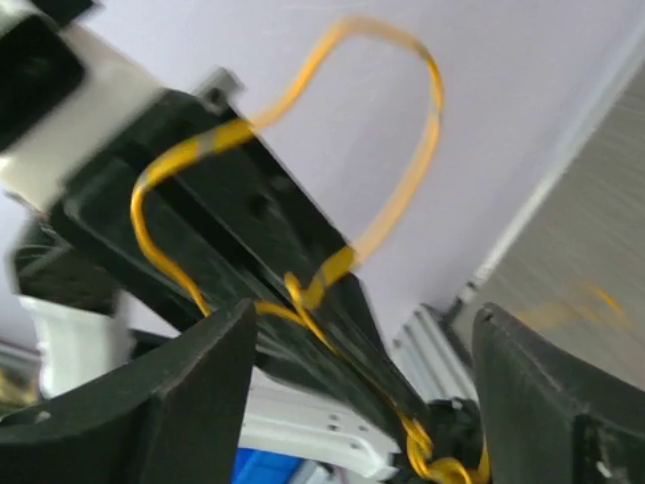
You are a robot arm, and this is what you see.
The point at x=65, y=232 has a depth from the camera of 19 cm.
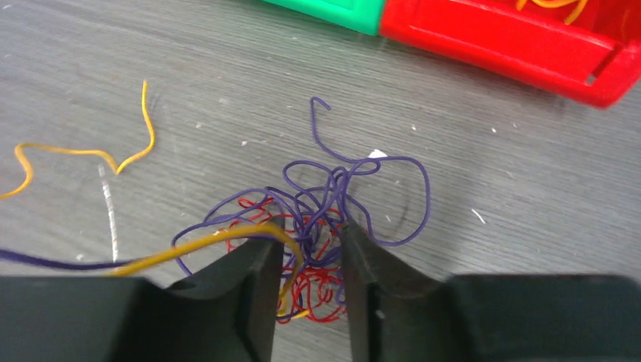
The point at x=225, y=41 has a depth from the camera of 23 cm.
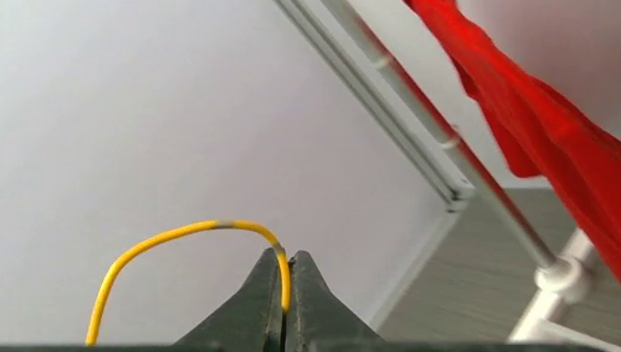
The point at x=0, y=87 has a depth from the camera of 70 cm.
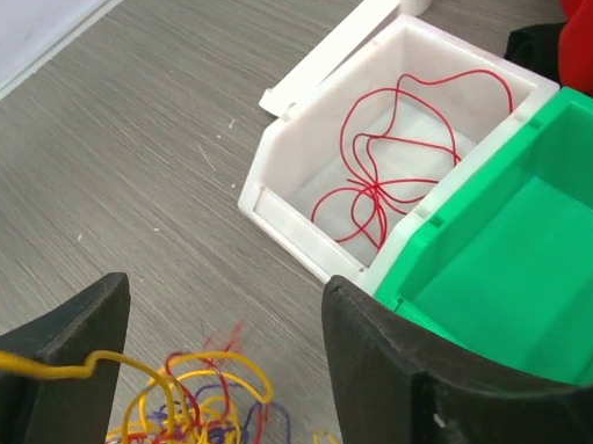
The point at x=428, y=276 has a depth from the camera of 34 cm.
